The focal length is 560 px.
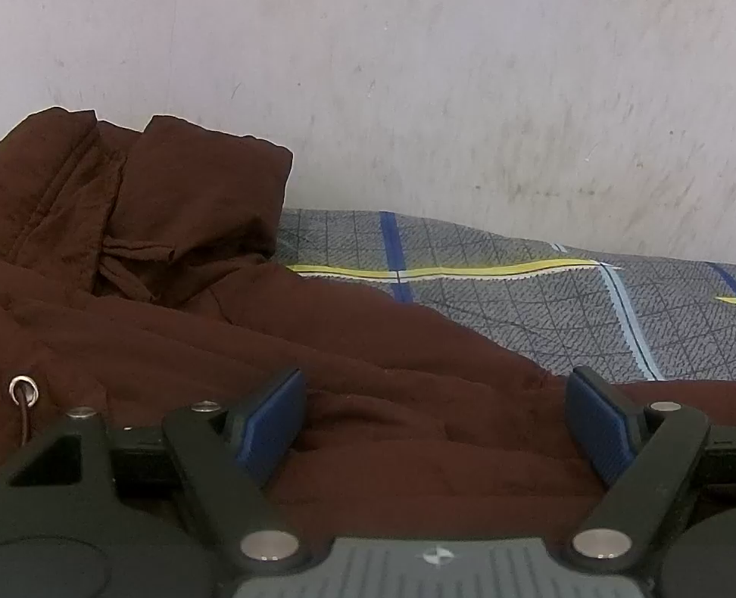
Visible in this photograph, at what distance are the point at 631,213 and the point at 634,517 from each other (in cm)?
34.7

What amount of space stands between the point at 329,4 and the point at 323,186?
4.61 inches

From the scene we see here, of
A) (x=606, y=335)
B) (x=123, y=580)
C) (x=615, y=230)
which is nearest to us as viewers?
(x=123, y=580)

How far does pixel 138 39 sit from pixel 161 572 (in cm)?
34.3

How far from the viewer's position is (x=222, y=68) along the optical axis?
322 millimetres

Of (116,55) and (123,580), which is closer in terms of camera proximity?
(123,580)

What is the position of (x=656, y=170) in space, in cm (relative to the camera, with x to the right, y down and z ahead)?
(19.6, -8.7, 34.3)

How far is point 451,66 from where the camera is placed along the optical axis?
1.035 feet

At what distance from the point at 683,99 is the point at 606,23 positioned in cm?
7.7

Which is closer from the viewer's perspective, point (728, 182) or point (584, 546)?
point (584, 546)

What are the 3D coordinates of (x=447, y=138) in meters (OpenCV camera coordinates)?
(0.049, -0.100, 0.341)

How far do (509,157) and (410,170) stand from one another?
64mm

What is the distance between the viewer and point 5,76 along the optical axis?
0.315m

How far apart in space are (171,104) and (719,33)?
0.363 m

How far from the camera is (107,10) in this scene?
29.9 centimetres

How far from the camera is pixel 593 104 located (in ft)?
1.057

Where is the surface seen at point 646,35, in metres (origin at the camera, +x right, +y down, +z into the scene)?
(0.171, -0.165, 0.295)

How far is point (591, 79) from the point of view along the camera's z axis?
0.313 meters

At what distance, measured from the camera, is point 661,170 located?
0.343 m

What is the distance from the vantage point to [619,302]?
0.830ft

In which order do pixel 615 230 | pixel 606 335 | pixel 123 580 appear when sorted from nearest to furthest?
pixel 123 580 → pixel 606 335 → pixel 615 230

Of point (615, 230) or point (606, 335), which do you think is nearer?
point (606, 335)

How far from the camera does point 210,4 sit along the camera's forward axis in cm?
30.0
